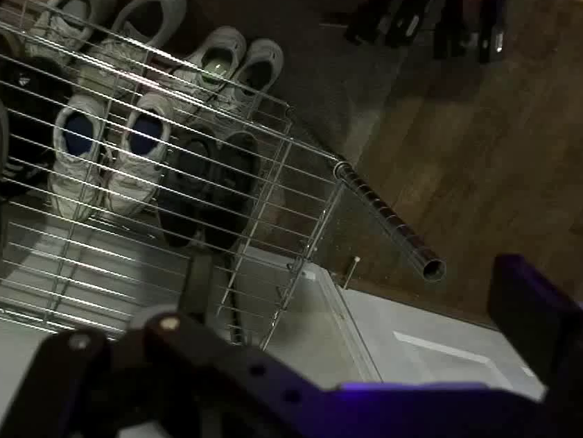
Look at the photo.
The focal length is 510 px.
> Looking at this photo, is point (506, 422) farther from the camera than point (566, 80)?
no
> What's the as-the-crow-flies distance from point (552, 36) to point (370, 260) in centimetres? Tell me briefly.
Just about 71.4 cm.
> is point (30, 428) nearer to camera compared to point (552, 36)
yes
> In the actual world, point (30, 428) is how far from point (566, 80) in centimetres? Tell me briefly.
Somewhere around 147.2 cm.
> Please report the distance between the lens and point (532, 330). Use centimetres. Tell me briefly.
About 14.1 cm from the camera.
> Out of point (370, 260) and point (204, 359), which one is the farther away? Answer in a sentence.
That would be point (370, 260).
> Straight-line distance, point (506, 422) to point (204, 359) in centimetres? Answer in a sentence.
The distance is about 5.5 cm.
